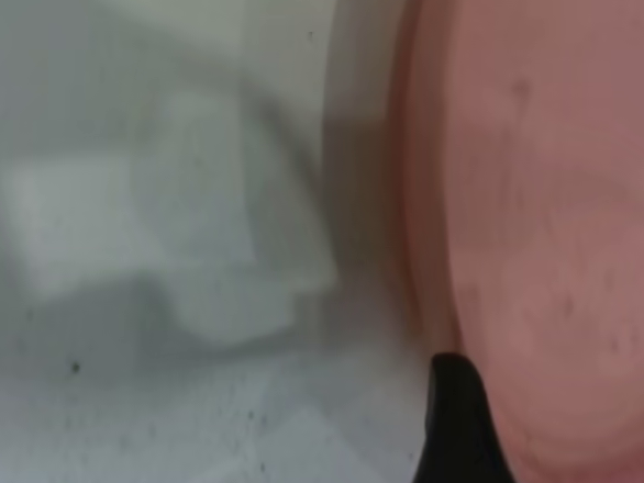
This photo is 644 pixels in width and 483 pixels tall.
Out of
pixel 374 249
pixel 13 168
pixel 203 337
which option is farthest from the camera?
pixel 374 249

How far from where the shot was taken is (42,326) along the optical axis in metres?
0.103

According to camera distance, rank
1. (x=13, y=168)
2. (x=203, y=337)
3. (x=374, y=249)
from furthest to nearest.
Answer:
(x=374, y=249), (x=203, y=337), (x=13, y=168)

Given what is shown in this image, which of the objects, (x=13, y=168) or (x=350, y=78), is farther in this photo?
(x=350, y=78)

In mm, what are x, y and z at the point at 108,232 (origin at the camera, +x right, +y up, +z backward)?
(-34, 1, -107)

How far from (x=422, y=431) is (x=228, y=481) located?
0.165ft

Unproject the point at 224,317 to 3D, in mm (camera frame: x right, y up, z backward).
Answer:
(-17, -14, -121)

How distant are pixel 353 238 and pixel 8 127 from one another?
0.066 metres

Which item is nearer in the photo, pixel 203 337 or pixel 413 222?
pixel 203 337

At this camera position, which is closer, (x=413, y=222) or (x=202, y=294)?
(x=202, y=294)

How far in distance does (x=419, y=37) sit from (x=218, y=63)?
0.043 m

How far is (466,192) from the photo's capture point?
0.142 m

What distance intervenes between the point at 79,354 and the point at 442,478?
0.059 metres

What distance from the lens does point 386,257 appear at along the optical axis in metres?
0.142

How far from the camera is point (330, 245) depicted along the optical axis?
134 mm

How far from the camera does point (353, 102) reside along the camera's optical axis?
0.432ft

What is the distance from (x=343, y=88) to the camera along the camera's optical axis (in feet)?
0.427

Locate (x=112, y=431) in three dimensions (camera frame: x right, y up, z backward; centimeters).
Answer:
(-3.4, -3.1, -11.1)

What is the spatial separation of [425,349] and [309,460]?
0.118ft

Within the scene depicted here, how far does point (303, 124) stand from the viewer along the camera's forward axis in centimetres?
12.7

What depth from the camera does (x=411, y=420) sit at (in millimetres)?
153

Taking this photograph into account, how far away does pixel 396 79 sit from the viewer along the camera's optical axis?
13.6cm
